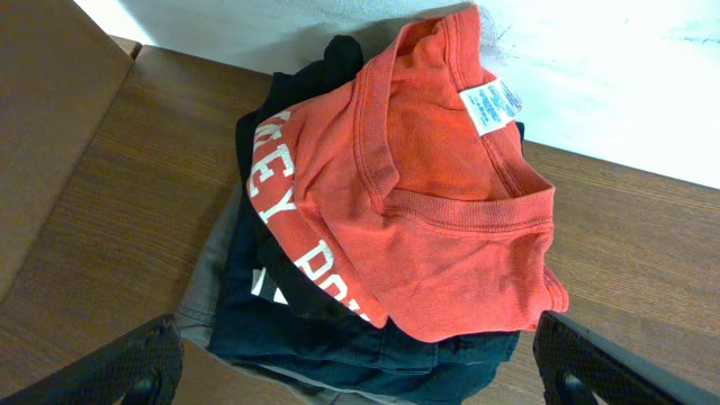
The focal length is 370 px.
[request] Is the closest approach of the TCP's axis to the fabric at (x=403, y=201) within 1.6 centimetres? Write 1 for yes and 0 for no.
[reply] 0
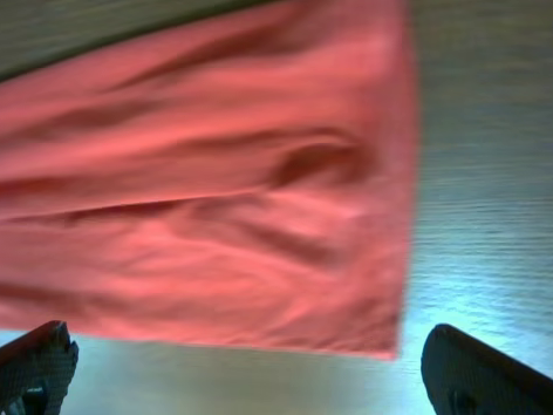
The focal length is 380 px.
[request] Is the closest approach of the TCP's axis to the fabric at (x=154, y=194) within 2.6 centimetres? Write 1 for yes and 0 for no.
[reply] 0
